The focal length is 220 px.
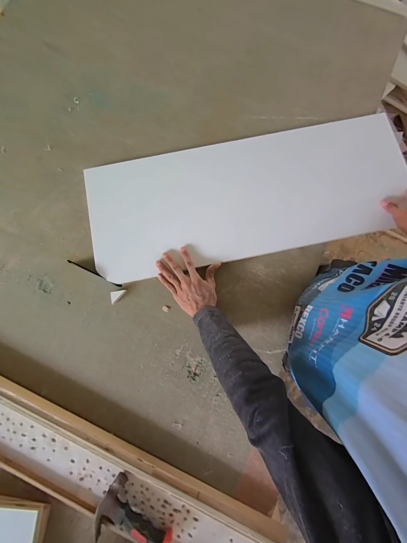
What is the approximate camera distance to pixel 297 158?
62.9cm

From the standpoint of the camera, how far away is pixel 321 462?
9.05 inches

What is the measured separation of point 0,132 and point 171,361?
2.613 ft

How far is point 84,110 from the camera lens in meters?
0.654

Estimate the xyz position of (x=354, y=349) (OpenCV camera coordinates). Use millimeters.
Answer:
(195, 101, 290)

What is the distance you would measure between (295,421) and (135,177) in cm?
63.3

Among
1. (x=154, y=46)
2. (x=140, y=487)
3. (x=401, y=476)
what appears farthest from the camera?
(x=154, y=46)

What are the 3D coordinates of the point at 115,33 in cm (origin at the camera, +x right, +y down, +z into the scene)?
(-27.7, -74.4, 70.3)

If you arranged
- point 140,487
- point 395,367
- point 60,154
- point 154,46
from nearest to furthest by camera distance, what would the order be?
point 395,367, point 140,487, point 60,154, point 154,46

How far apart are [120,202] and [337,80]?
0.736 meters

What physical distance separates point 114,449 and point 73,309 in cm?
32.4

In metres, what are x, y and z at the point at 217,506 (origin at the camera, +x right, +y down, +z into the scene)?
(0.028, 0.480, 0.458)

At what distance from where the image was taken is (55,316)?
1.811 feet

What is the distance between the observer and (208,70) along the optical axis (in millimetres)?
684

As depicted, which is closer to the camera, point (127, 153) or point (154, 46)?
point (127, 153)

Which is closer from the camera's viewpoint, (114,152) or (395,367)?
(395,367)

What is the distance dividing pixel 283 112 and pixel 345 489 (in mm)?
800

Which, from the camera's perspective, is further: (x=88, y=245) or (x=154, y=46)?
(x=154, y=46)

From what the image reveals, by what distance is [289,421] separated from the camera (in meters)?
0.275

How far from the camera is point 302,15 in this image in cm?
68.7

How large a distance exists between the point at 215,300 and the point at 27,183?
60.0cm

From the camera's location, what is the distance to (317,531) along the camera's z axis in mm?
198

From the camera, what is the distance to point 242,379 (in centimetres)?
36.9
